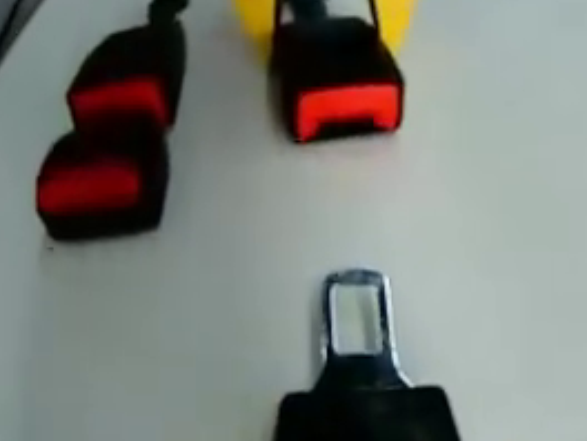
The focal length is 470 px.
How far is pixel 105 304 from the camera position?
16.2 centimetres

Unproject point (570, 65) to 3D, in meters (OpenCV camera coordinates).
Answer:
(0.164, -0.098, 0.239)

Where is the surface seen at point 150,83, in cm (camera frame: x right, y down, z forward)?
(-6.2, -5.8, 18.9)

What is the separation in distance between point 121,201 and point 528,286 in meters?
0.15

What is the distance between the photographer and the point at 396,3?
0.20 m

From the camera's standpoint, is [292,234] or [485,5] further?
[485,5]

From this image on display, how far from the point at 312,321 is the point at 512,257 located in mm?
79

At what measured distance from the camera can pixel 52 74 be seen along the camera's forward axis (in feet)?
0.85

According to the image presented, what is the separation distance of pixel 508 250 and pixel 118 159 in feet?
0.48

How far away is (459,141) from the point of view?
200mm

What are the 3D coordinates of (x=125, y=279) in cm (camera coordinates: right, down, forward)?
(-6.3, 2.1, 16.7)

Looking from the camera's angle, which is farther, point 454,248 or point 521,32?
point 521,32

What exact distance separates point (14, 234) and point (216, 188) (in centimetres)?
9.6

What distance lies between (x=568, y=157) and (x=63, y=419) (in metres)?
0.24

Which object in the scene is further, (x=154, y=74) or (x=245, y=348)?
(x=154, y=74)

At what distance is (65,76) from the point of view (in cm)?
25.3

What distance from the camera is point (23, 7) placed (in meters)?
0.34

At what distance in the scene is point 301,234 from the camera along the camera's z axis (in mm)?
174

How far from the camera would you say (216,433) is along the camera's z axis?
0.13 metres

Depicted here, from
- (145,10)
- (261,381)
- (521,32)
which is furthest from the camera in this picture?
(145,10)

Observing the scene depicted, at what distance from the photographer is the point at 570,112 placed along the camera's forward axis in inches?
8.35

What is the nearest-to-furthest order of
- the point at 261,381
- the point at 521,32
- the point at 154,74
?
1. the point at 261,381
2. the point at 154,74
3. the point at 521,32

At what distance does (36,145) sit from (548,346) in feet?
0.82
